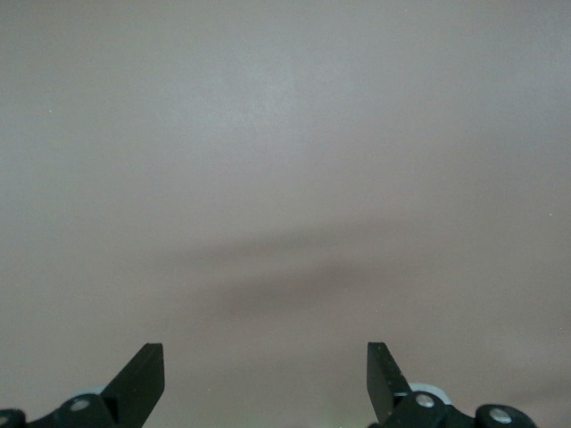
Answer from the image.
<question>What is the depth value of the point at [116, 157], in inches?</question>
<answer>21.5</answer>
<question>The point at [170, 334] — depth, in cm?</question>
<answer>60.3</answer>
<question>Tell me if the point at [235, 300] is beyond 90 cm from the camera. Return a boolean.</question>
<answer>false</answer>
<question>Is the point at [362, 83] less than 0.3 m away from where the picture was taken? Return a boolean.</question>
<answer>false</answer>
